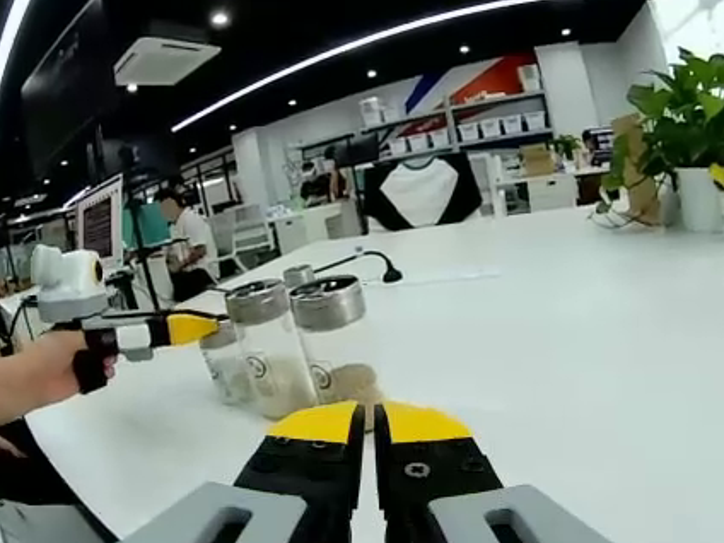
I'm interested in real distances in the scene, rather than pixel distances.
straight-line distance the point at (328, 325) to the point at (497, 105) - 515 cm.
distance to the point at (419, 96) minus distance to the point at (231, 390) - 469 cm.
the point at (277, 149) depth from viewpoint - 529 cm.
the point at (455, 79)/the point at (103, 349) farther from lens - The point at (455, 79).
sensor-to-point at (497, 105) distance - 441 cm.
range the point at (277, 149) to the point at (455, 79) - 295 cm.
